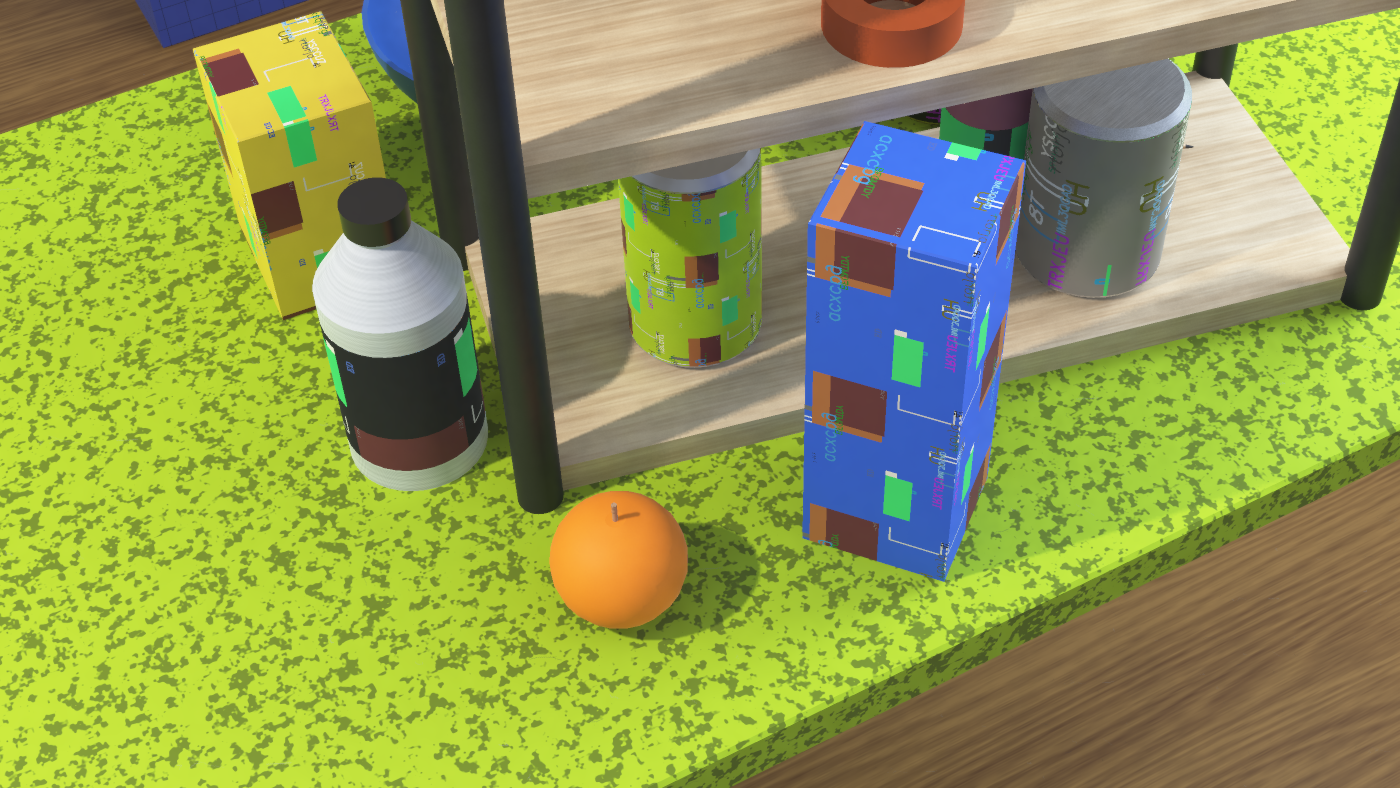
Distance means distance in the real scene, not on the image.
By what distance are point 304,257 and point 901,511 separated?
335mm

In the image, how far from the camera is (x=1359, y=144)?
1.109m

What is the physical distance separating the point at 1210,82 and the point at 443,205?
430 mm

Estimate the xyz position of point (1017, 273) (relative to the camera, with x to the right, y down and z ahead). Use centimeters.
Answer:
(16.1, -6.1, 102.5)

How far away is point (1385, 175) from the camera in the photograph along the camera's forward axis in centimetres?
96.2

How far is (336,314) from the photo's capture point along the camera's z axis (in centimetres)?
88.6

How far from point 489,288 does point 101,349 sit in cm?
28.5

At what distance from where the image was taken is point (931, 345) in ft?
2.657

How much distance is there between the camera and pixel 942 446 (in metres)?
0.851

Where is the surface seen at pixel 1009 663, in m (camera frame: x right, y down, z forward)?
(0.293, 0.255, 1.921)

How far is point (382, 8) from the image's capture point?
44.77 inches

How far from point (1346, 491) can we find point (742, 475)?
1.260 m

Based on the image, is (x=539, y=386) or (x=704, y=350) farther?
(x=704, y=350)

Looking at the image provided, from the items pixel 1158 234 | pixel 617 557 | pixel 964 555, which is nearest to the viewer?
pixel 617 557

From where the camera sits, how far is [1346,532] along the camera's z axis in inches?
79.33

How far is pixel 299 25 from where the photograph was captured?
1008 millimetres

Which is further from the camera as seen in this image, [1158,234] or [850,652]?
[1158,234]
